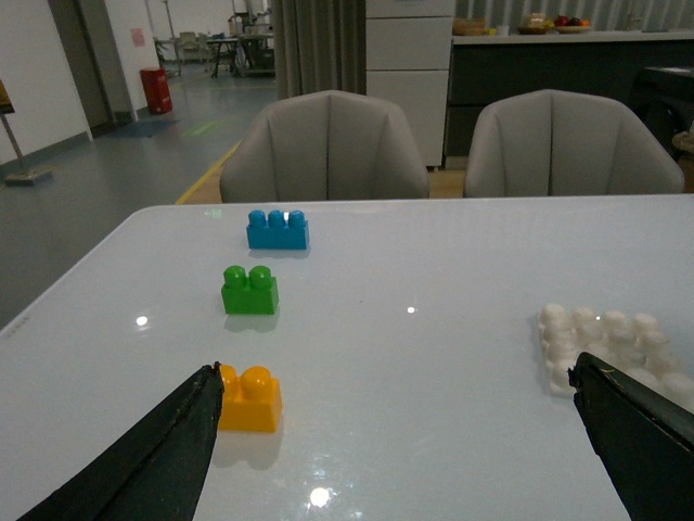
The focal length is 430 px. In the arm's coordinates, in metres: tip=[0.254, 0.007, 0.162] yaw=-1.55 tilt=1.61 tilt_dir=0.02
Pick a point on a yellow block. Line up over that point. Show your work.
Yellow block: pixel (251, 398)
Spot straight below the gripper: below the picture
Error right in the picture ≈ -0.086 m
Error up in the picture ≈ 0.199 m
Picture right, in the arm's axes = (cos(yaw), sin(yaw)) = (cos(-1.55), sin(-1.55)) = (0.021, -1.000)
Picture up, in the arm's axes = (-sin(yaw), cos(yaw)) = (1.000, 0.021)
Move = error right × picture right + error up × picture up = -0.086 × (0.021, -1.000) + 0.199 × (1.000, 0.021) = (0.197, 0.090) m
Target = tip + move = (0.254, 0.007) + (0.197, 0.090) = (0.451, 0.097) m
Distance to move = √(0.197² + 0.090²) = 0.217 m
Lined up before the move (within 0.02 m)? 0.217 ≥ 0.02, so no
